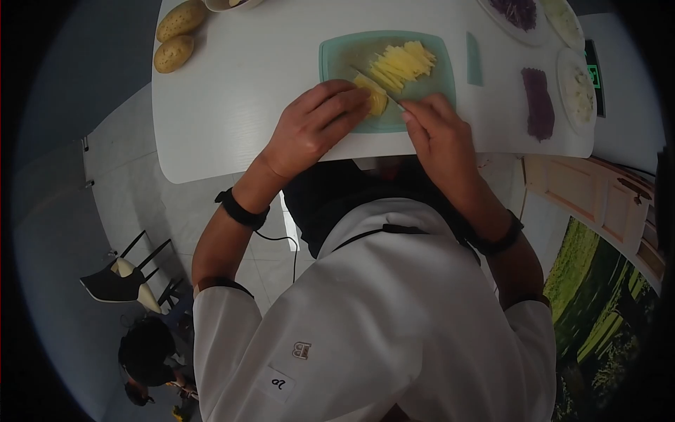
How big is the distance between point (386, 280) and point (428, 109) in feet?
0.669

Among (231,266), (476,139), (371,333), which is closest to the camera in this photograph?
(371,333)

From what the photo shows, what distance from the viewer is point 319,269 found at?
307mm

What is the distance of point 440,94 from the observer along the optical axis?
8.76 inches

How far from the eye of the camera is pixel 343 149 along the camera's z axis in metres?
0.287

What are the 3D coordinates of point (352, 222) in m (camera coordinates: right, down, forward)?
(0.016, 0.036, 0.377)

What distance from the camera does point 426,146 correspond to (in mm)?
232

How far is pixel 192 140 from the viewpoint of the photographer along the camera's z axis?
4.436 feet

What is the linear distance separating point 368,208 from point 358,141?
0.138 metres

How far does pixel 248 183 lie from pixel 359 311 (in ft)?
0.673

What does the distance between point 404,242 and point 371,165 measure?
0.871 meters

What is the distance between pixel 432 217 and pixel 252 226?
29.0 centimetres

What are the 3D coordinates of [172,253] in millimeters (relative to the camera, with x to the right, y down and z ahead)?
(-1311, 399, 1254)

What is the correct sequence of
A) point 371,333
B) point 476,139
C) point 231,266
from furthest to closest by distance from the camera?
point 231,266, point 476,139, point 371,333

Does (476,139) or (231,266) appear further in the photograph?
(231,266)

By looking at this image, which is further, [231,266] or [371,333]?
[231,266]

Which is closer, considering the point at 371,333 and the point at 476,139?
the point at 371,333

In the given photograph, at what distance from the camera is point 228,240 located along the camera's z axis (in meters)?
0.274

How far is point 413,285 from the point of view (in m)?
0.210

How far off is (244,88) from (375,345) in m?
2.407

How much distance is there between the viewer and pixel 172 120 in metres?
1.191

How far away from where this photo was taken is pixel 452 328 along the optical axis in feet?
0.505

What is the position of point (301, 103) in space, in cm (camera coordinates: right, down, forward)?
(-4.4, -10.6, 21.5)
